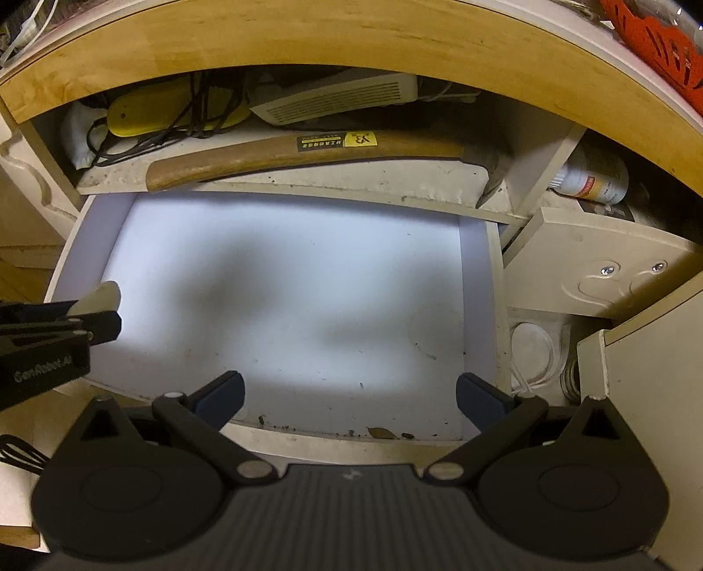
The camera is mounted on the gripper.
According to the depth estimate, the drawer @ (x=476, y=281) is 11.3in from the camera.
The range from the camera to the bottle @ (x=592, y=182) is 9.3in.
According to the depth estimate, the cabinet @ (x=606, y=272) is 10.3in from the camera.
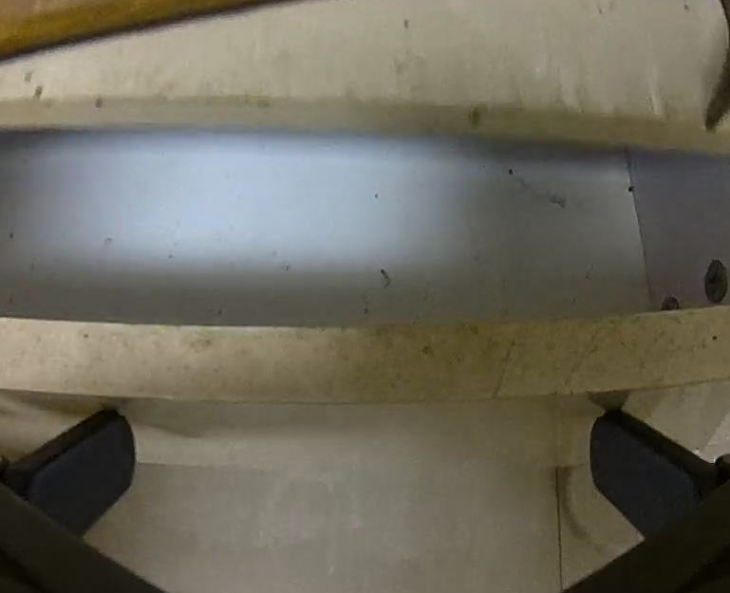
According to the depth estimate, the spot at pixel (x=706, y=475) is 3.6in from the camera.
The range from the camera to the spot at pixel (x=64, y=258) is 9.1in.
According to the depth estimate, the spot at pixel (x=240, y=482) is 8.4in from the camera.
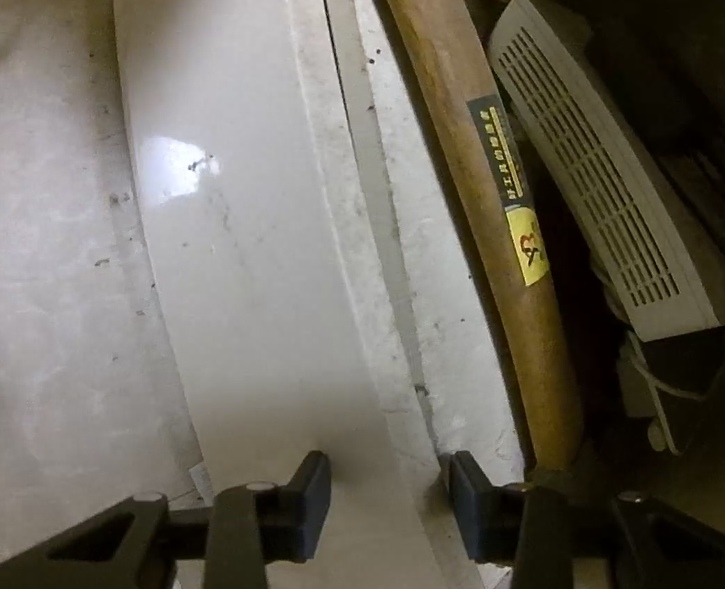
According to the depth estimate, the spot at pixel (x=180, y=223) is 6.6in from the camera.
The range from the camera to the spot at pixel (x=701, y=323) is 6.0in.
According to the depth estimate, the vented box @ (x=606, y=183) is 6.8in from the camera.
